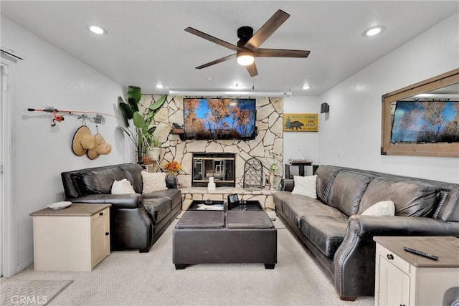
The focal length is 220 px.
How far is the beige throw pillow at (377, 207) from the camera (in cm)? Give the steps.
Edges: (361, 213), (395, 212)
Real span across the line of sight ≈ 32.3 cm
Span in pixels = √((395 - 361)² + (213 - 212)²) = 34 px
Depth = focal length · real span / span in pixels = 220 · 32.3 / 34 = 209.0 cm
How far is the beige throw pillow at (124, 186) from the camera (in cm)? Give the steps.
Edges: (111, 192), (135, 192)
Real span across the line of sight ≈ 35.4 cm
Span in pixels = 135 - 111 = 24 px
Depth = focal length · real span / span in pixels = 220 · 35.4 / 24 = 324.5 cm
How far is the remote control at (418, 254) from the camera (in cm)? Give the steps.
Edges: (403, 248), (438, 259)
Real span across the line of sight ≈ 22.9 cm
Span in pixels = √((438 - 403)² + (259 - 248)²) = 37 px
Depth = focal length · real span / span in pixels = 220 · 22.9 / 37 = 136.2 cm
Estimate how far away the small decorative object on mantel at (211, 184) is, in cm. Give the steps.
Edges: (211, 176), (211, 191)
Real span across the line of sight ≈ 34.0 cm
Span in pixels = 191 - 176 = 15 px
Depth = focal length · real span / span in pixels = 220 · 34.0 / 15 = 498.7 cm
